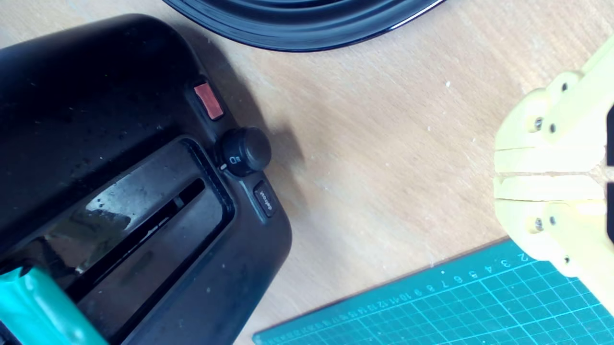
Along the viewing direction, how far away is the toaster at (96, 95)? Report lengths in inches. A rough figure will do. ~8in.
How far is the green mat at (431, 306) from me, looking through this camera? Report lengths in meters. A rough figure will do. ~0.34m.
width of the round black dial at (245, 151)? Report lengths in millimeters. ~37mm.
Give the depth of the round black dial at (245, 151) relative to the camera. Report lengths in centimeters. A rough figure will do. ~26cm.
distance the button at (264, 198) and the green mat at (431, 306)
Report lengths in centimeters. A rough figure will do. ~20cm.
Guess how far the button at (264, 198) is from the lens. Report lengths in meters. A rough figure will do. ~0.29m.
